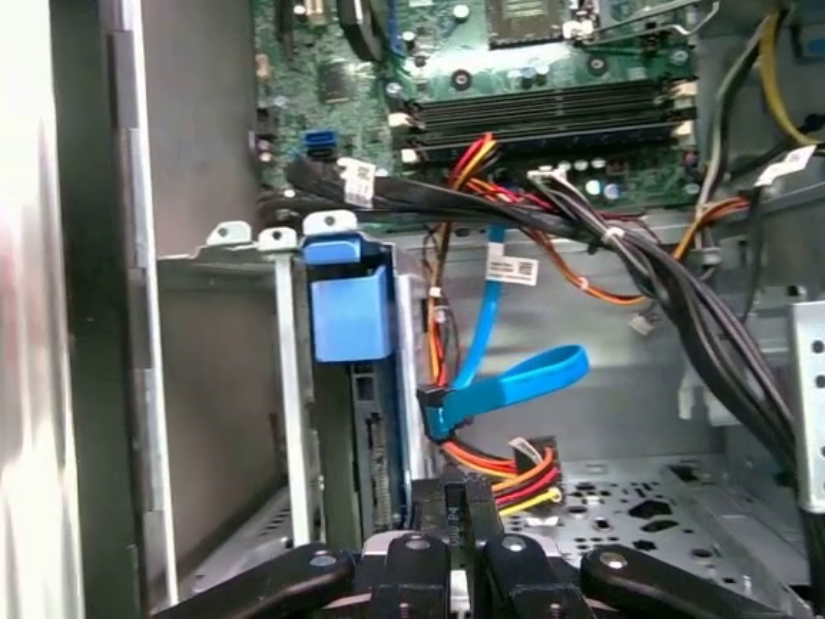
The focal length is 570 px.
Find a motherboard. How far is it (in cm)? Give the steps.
Position in the image: (407, 45)
Opposite edges: (257, 70), (692, 70)
Apparent size = 692 - 257 = 435 px
True size ≈ 24.3 cm
Depth = focal length * true size / apparent size = 570 * 24.3 / 435 = 31.8 cm
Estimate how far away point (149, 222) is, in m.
0.179
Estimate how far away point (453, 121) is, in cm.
31.2
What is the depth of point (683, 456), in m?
0.317
